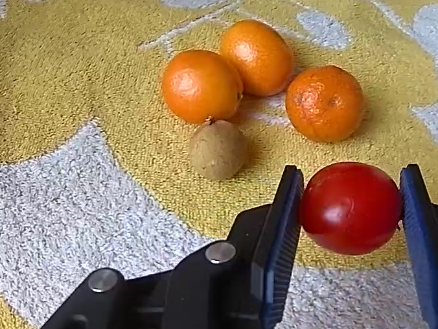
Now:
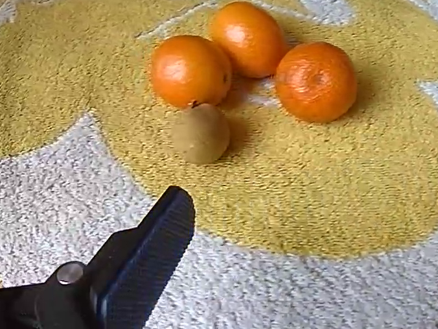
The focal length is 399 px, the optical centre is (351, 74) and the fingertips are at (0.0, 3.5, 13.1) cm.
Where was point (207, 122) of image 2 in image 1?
[229, 140]
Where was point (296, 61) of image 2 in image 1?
[311, 83]
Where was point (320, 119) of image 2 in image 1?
[327, 140]
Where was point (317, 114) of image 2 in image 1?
[328, 135]
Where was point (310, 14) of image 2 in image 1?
[309, 36]
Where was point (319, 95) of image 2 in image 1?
[332, 117]
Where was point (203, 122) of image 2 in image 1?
[225, 139]
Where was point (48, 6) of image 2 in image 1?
[41, 4]
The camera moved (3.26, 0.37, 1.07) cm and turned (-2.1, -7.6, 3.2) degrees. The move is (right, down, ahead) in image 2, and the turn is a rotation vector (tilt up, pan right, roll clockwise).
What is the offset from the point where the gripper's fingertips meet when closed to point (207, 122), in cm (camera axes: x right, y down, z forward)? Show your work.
Same point in image 1: (229, 140)
Lens distortion: small
With the camera's turn undone = (229, 140) rotated by (2.1, 7.6, -3.2) degrees = (289, 128)
Shift in x = 289 - 207 = 82 px
Pixels from centre = 289 - 351 = -62 px
Depth = (focal length * move right - pixels from centre * move ahead) / shift = (399 * 3.26 - (-62) * 1.07) / 82 = (1300.74 - (-66.34)) / 82 = 1367.08 / 82 = 16.7 cm
Right of the camera: about -6.3 cm
Down from the camera: about 2.1 cm
Offset = (right, down, depth) - fingertips = (-6.3, 2.1, 16.7) - (0.0, 3.5, 13.1) = (-6.3, -1.4, 3.6) cm
Between the fingers? no
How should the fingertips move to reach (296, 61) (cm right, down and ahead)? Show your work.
Same point in image 1: (311, 83)
Lens distortion: small
With the camera's turn undone = (311, 83) rotated by (2.1, 7.6, -3.2) degrees = (364, 69)
Shift in x = 364 - 296 = 68 px
Pixels from centre = 364 - 351 = 13 px
Depth = (focal length * move right - pixels from centre * move ahead) / shift = (399 * 3.26 - 13 * 1.07) / 68 = (1300.74 - 13.91) / 68 = 1286.83 / 68 = 18.9 cm
Right of the camera = (x - centre x) * depth / focal length = (296 - 351) * 18.9 / 399 = -2.6 cm
Down from the camera = (y - centre y) * depth / focal length = (61 - 74) * 18.9 / 399 = -0.6 cm
Offset = (right, down, depth) - fingertips = (-2.6, -0.6, 18.9) - (0.0, 3.5, 13.1) = (-2.6, -4.1, 5.8) cm
Between the fingers? no
